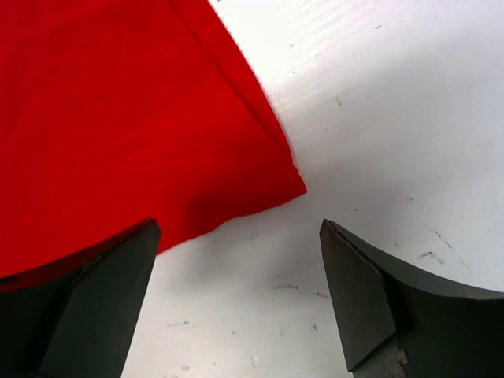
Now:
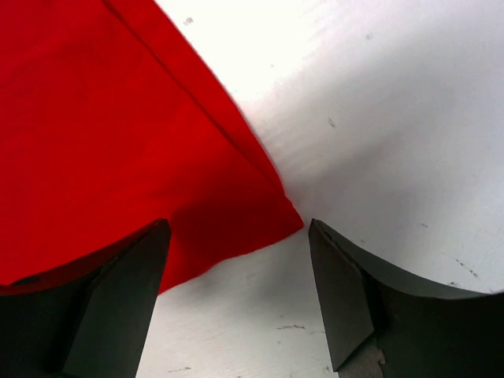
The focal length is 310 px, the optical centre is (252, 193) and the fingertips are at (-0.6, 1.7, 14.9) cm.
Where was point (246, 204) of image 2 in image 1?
[257, 167]
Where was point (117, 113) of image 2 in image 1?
[148, 76]
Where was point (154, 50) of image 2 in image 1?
[188, 21]
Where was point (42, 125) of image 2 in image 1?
[76, 82]
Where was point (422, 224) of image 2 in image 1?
[409, 198]
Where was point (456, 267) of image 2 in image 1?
[434, 238]
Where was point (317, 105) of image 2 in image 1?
[328, 83]
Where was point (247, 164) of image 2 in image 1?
[261, 132]
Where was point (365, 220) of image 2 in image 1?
[360, 190]
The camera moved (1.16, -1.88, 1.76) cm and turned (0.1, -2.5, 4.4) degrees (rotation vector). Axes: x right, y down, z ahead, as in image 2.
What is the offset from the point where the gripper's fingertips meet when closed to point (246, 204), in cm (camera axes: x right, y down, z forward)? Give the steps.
Same point in image 1: (257, 167)
Lens distortion: small
Corrected for the turn = (257, 167) rotated by (-0.1, 2.5, -4.4) degrees = (269, 167)
Parallax in y = 167 - 204 = -37 px
Pixels from centre = 167 - 193 = -26 px
Depth = (focal length × move down - pixels from centre × move ahead) / parallax = (310 × (-1.88) - (-26) × 1.76) / (-37) = (-582.8 - (-45.76)) / (-37) = -537.04 / (-37) = 14.5 cm
Right of the camera = (x - centre x) × depth / focal length = (246 - 252) × 14.5 / 310 = -0.3 cm
Down from the camera = (y - centre y) × depth / focal length = (204 - 193) × 14.5 / 310 = 0.5 cm
From the fingertips = (right, down, depth) - fingertips = (-0.3, 0.5, 14.5) - (-0.6, 1.7, 14.9) = (0.3, -1.2, -0.4) cm
Between the fingers? maybe
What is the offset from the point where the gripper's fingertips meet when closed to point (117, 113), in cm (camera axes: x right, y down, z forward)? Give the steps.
Same point in image 1: (148, 76)
Lens distortion: small
Corrected for the turn = (148, 76) rotated by (-0.1, 2.5, -4.4) degrees = (154, 86)
Parallax in x = 154 - 117 = 37 px
Pixels from centre = 154 - 252 = -98 px
Depth = (focal length × move right - pixels from centre × move ahead) / parallax = (310 × 1.16 - (-98) × 1.76) / 37 = (359.6 - (-172.48)) / 37 = 532.08 / 37 = 14.4 cm
Right of the camera = (x - centre x) × depth / focal length = (117 - 252) × 14.4 / 310 = -6.3 cm
Down from the camera = (y - centre y) × depth / focal length = (113 - 193) × 14.4 / 310 = -3.7 cm
From the fingertips = (right, down, depth) - fingertips = (-6.3, -3.7, 14.4) - (-0.6, 1.7, 14.9) = (-5.7, -5.4, -0.5) cm
Between the fingers? no
